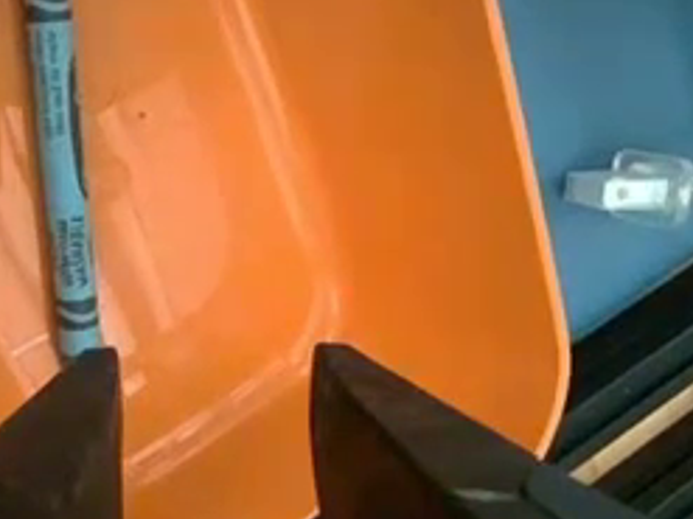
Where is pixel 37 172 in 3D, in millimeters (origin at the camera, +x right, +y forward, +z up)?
(-59, 170, 17)

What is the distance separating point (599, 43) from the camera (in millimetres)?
261

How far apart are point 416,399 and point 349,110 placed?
0.347 ft

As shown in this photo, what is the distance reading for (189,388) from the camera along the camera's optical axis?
20.6 cm

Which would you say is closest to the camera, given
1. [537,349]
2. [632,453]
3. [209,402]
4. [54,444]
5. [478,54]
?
[54,444]

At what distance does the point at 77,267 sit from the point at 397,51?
72 millimetres

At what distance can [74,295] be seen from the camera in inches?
6.86

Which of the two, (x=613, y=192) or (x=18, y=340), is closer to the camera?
(x=18, y=340)

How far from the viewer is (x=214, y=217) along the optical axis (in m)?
0.198

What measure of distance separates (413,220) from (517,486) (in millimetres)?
121

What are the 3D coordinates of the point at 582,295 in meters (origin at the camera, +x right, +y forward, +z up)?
(0.065, 0.285, -0.010)

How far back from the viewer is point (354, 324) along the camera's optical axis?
22.1 cm

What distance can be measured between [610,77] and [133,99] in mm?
141

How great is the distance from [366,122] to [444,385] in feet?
0.196

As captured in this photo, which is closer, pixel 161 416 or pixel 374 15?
pixel 374 15

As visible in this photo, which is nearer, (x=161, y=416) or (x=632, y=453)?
(x=161, y=416)

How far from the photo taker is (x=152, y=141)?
0.606ft

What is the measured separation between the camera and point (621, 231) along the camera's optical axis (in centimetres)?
28.8

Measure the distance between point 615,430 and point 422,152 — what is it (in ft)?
0.444

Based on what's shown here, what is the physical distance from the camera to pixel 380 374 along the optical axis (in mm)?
98

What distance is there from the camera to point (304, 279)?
8.54 inches

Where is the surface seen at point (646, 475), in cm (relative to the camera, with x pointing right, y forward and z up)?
(8.9, 31.2, -6.7)

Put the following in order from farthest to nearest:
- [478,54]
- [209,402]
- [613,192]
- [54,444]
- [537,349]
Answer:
[613,192] > [209,402] > [537,349] > [478,54] > [54,444]
